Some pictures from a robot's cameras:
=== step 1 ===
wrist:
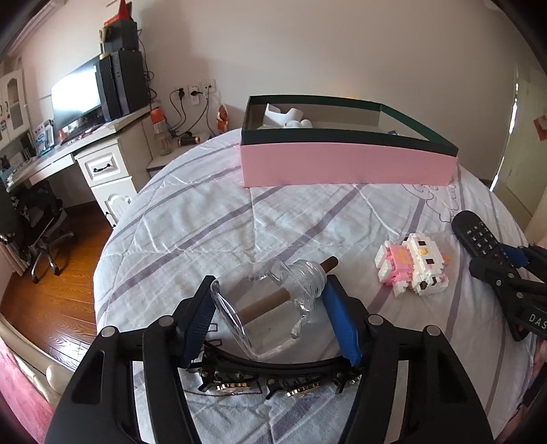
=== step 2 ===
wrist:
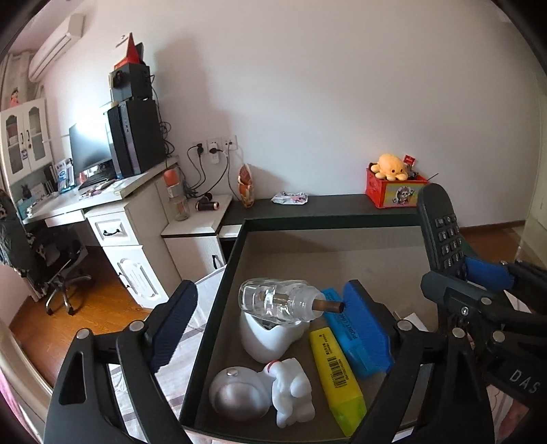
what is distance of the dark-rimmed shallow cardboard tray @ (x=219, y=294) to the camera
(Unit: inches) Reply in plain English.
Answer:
Looking through the camera, the dark-rimmed shallow cardboard tray @ (x=219, y=294) is about 6.3 inches away.
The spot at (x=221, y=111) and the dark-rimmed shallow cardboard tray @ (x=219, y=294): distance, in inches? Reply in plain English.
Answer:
The real-world distance between the spot at (x=221, y=111) and the dark-rimmed shallow cardboard tray @ (x=219, y=294) is approximately 42.5 inches.
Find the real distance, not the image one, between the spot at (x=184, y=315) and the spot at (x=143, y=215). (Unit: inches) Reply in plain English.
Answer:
Between the spot at (x=184, y=315) and the spot at (x=143, y=215), the distance is 34.7 inches.
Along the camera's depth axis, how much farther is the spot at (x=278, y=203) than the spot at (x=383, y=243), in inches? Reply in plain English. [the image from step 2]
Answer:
Measured from the camera, the spot at (x=278, y=203) sits behind the spot at (x=383, y=243) by 34.7 inches.
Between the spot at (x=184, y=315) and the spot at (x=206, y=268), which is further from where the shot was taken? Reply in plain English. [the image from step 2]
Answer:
Comparing how far the spot at (x=206, y=268) and the spot at (x=184, y=315) are from the camera, the farther is the spot at (x=206, y=268).
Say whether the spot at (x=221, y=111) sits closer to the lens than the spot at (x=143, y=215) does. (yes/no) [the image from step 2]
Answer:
No
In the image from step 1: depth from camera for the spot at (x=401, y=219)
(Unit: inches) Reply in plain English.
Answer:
The distance from the camera to the spot at (x=401, y=219) is 6.4 inches.
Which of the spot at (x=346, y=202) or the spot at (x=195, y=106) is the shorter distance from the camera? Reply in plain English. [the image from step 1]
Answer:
Of the spot at (x=346, y=202) and the spot at (x=195, y=106), the shallower in depth is the spot at (x=346, y=202).
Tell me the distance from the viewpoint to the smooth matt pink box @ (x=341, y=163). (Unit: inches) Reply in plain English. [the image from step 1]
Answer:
The camera sees the smooth matt pink box @ (x=341, y=163) at a depth of 7.7 inches.
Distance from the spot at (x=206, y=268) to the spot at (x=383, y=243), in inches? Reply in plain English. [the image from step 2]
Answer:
The actual distance between the spot at (x=383, y=243) and the spot at (x=206, y=268) is close to 36.4 inches.
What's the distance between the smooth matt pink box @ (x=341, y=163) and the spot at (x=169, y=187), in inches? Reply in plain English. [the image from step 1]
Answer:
The segment joining the smooth matt pink box @ (x=341, y=163) and the spot at (x=169, y=187) has a length of 7.2 inches.
